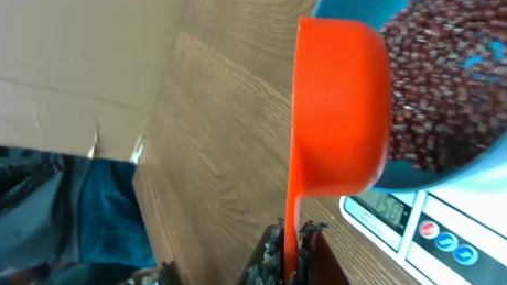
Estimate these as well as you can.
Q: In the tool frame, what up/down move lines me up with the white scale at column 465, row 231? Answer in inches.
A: 3.6 inches down.
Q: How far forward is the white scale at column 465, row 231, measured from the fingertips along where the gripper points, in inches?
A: Around 4.1 inches.
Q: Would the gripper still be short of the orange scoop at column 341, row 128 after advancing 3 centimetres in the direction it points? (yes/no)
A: No.
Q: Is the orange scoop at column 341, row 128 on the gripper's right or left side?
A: Right.
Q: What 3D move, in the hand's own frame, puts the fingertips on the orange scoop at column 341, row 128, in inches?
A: 0.4 inches to the right; 1.0 inches up; 0.7 inches forward.
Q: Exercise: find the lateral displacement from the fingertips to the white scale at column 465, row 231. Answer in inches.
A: 4.1 inches to the right.
